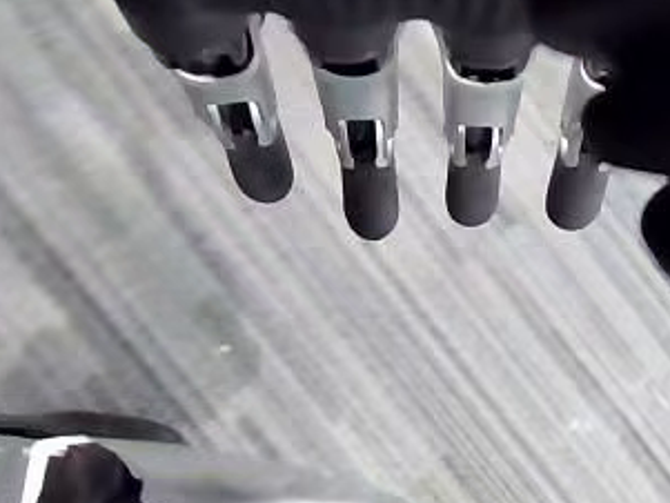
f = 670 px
**Question:** Judge whether the spot at x=319, y=459 lies more than 10 inches away from the camera. Return a boolean.
**Answer:** true

**Question:** Report the depth value at the spot at x=245, y=96. (Unit: inches) Number only.
**Answer:** 6.0

**Question:** How far off is the spot at x=506, y=446 from the spot at x=170, y=277? (Unit: inches) Number only.
**Answer:** 13.4

**Question:** How far is the spot at x=446, y=388 away from the spot at x=590, y=399? (Unit: inches) Number only.
**Answer:** 5.8

**Question:** Is the spot at x=395, y=279 at less than 40 inches from the camera? Return a boolean.
**Answer:** true

